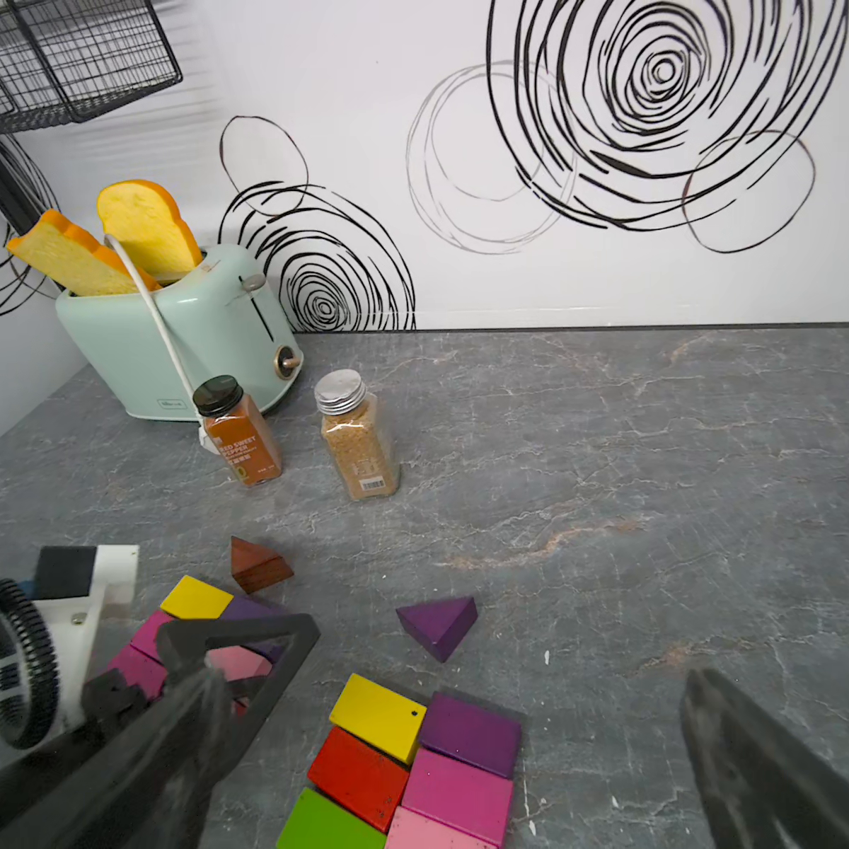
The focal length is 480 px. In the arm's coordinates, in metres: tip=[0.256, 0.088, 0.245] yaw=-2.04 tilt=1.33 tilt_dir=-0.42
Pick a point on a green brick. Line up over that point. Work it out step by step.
Green brick: at (321, 821)
Spot straight below the gripper: below the image
Error right in the image ≈ -0.125 m
Error up in the image ≈ 0.028 m
Image right, in the arm's axes = (cos(yaw), sin(yaw)) = (cos(-2.04), sin(-2.04)) = (-0.452, -0.892)
Image up, in the arm's axes = (-sin(yaw), cos(yaw)) = (0.892, -0.452)
Move = error right * image right + error up * image up = -0.125 * (-0.452, -0.892) + 0.028 * (0.892, -0.452) = (0.081, 0.099) m
New position = tip + move = (0.256, 0.088) + (0.081, 0.099) = (0.337, 0.187) m
Length of the move = sqrt(0.081^2 + 0.099^2) = 0.128 m
Already lined up (within 0.02 m)? 0.128 >= 0.02, so no
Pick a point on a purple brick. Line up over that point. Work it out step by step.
Purple brick: at (472, 735)
Spot straight below the gripper: below the image
Error right in the image ≈ -0.036 m
Error up in the image ≈ 0.066 m
Image right, in the arm's axes = (cos(yaw), sin(yaw)) = (cos(-2.04), sin(-2.04)) = (-0.452, -0.892)
Image up, in the arm's axes = (-sin(yaw), cos(yaw)) = (0.892, -0.452)
Move = error right * image right + error up * image up = -0.036 * (-0.452, -0.892) + 0.066 * (0.892, -0.452) = (0.075, 0.002) m
New position = tip + move = (0.256, 0.088) + (0.075, 0.002) = (0.331, 0.090) m
Length of the move = sqrt(0.075^2 + 0.002^2) = 0.075 m
Already lined up (within 0.02 m)? 0.075 >= 0.02, so no
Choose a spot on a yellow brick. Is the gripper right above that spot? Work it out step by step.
Yellow brick: at (373, 712)
Spot straight below the gripper: below the image
Error right in the image ≈ -0.102 m
Error up in the image ≈ 0.081 m
Image right, in the arm's axes = (cos(yaw), sin(yaw)) = (cos(-2.04), sin(-2.04)) = (-0.452, -0.892)
Image up, in the arm's axes = (-sin(yaw), cos(yaw)) = (0.892, -0.452)
Move = error right * image right + error up * image up = -0.102 * (-0.452, -0.892) + 0.081 * (0.892, -0.452) = (0.118, 0.054) m
New position = tip + move = (0.256, 0.088) + (0.118, 0.054) = (0.374, 0.142) m
Length of the move = sqrt(0.118^2 + 0.054^2) = 0.130 m
Lined up (within 0.02 m)? 0.130 >= 0.02, so no
